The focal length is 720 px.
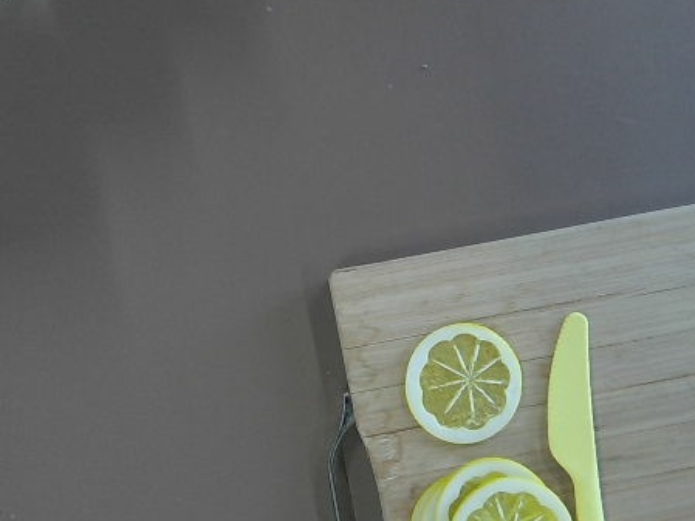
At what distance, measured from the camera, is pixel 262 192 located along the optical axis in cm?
38.5

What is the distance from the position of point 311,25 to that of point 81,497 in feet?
0.907

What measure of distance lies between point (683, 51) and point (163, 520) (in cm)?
37.7

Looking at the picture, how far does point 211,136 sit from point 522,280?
18.1cm

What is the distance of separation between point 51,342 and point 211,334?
8.1 cm

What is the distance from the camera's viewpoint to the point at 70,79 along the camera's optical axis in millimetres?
390

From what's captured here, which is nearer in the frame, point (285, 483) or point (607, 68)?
point (285, 483)

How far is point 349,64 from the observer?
1.304ft

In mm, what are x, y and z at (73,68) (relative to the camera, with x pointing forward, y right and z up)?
(391, -148, 104)

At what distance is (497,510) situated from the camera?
0.336 m

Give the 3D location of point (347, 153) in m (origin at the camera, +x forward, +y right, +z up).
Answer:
(0.390, 0.000, 0.058)

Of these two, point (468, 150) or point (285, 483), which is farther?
point (468, 150)

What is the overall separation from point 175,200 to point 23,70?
0.109 meters

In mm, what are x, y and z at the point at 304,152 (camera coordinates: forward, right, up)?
(389, -23, 58)

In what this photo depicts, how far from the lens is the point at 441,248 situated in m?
0.384

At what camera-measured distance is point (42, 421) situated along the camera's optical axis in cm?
36.3

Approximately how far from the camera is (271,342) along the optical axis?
1.224 ft

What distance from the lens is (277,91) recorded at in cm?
39.4

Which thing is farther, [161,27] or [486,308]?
[161,27]

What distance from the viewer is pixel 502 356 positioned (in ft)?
1.178

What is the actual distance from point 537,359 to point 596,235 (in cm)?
7.2
